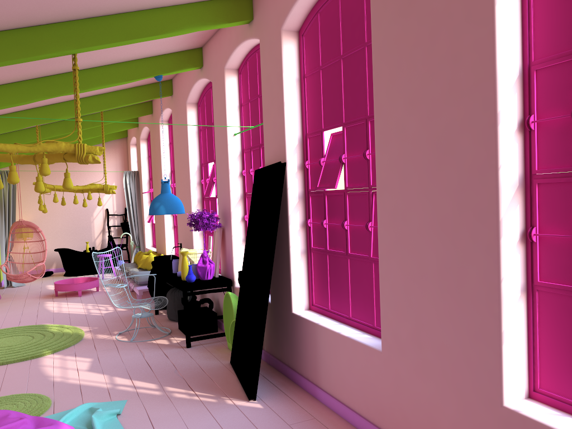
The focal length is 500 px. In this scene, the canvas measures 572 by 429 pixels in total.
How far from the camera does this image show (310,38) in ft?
15.7

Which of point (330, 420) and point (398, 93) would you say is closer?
point (398, 93)

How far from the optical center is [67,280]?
35.4ft

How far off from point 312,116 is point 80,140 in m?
2.31

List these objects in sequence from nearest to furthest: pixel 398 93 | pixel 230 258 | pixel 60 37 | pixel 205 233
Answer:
pixel 398 93, pixel 60 37, pixel 230 258, pixel 205 233

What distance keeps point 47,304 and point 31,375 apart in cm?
431

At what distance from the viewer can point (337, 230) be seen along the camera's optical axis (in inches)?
178

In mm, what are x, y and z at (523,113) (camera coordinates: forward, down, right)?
(2673, -578, 1283)

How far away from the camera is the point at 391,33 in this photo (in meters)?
3.34

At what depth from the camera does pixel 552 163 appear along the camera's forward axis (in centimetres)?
255

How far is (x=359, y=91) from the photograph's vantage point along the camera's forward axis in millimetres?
4094

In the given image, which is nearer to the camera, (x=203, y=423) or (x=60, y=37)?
(x=203, y=423)

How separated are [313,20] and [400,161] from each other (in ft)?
6.91

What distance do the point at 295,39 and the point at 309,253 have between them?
84.8 inches

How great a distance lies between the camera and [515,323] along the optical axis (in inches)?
106

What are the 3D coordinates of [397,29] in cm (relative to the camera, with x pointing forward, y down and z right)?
(327, -126, 74)

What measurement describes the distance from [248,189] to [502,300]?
4303 millimetres

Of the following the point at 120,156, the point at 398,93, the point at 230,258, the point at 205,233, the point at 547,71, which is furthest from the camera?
the point at 120,156

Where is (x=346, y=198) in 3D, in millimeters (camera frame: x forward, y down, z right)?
(4342, -195, 531)

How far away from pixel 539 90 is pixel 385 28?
3.93 ft

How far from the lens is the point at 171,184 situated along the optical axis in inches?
416

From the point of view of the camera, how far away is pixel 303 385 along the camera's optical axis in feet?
15.8

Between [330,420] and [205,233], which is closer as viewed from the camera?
[330,420]
